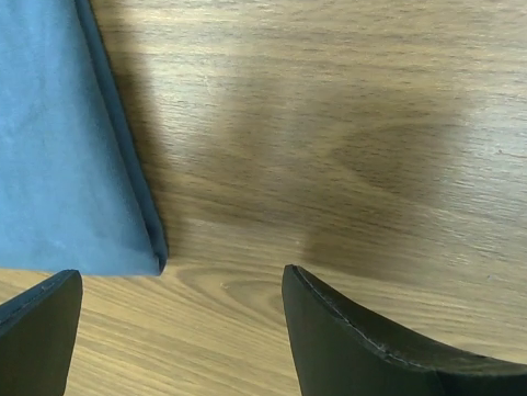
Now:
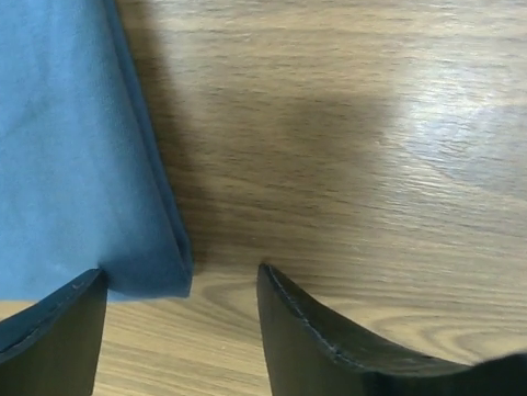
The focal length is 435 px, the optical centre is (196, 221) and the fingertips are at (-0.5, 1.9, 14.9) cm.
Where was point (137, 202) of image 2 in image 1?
[111, 190]
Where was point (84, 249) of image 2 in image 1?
[76, 228]
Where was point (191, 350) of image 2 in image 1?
[169, 327]
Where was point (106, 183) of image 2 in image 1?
[87, 174]
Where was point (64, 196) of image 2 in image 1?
[59, 183]
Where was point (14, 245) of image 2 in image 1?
[24, 221]
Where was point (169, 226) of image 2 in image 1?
[140, 213]
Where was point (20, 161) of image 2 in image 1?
[27, 153]
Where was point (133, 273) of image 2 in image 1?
[112, 252]
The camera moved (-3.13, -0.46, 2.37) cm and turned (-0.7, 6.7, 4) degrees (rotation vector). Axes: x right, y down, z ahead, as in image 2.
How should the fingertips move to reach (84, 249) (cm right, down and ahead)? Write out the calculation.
In image 1: (76, 228)
Lens distortion: small
With the camera's turn undone = (76, 228) rotated by (0.7, -6.7, -4) degrees = (20, 233)
Parallax in x = 20 − 84 = -64 px
Pixels from centre = 20 − 196 = -176 px
Depth = (focal length × move right − pixels from centre × move ahead) / parallax = (435 × (-3.13) − (-176) × 2.37) / (-64) = (-1361.55 − (-417.12)) / (-64) = -944.43 / (-64) = 14.8 cm
Right of the camera = (x − centre x) × depth / focal length = (84 − 196) × 14.8 / 435 = -3.8 cm
Down from the camera = (y − centre y) × depth / focal length = (249 − 221) × 14.8 / 435 = 1.0 cm
Offset = (right, down, depth) − fingertips = (-3.8, 1.0, 14.8) − (-0.5, 1.9, 14.9) = (-3.3, -0.9, -0.1) cm
If I closed now, would that point be between the fingertips? maybe
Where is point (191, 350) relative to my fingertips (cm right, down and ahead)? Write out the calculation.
In image 1: (169, 327)
Lens distortion: small
With the camera's turn undone = (169, 327) rotated by (0.7, -6.7, -4) degrees = (125, 326)
Parallax in x = 125 − 191 = -66 px
Pixels from centre = 125 − 196 = -71 px
Depth = (focal length × move right − pixels from centre × move ahead) / parallax = (435 × (-3.13) − (-71) × 2.37) / (-66) = (-1361.55 − (-168.27)) / (-66) = -1193.28 / (-66) = 18.1 cm
Right of the camera = (x − centre x) × depth / focal length = (191 − 196) × 18.1 / 435 = -0.2 cm
Down from the camera = (y − centre y) × depth / focal length = (350 − 221) × 18.1 / 435 = 5.4 cm
Offset = (right, down, depth) − fingertips = (-0.2, 5.4, 18.1) − (-0.5, 1.9, 14.9) = (0.3, 3.5, 3.2) cm
If I closed now, would that point be between the fingertips? no
